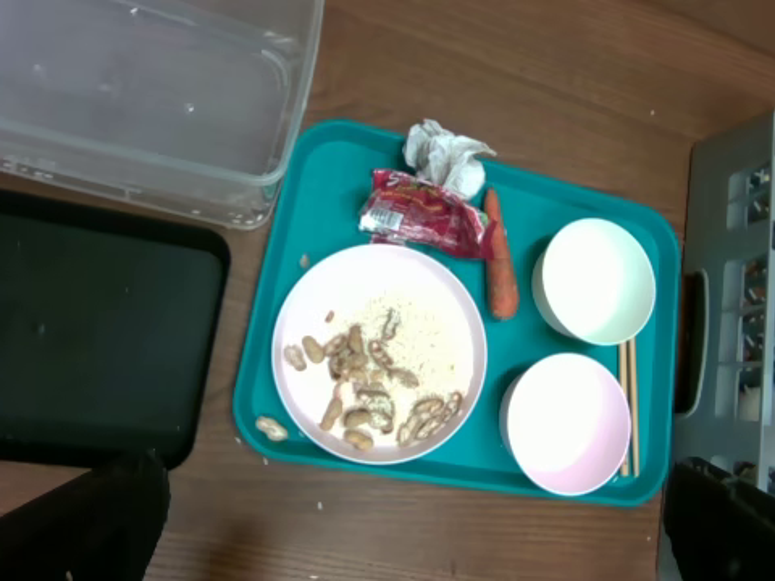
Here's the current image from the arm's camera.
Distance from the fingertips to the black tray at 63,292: forty-two centimetres.
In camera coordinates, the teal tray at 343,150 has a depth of forty-nine centimetres.
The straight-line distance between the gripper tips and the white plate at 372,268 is thirty-seven centimetres.
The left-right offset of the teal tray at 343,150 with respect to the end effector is seven centimetres left.
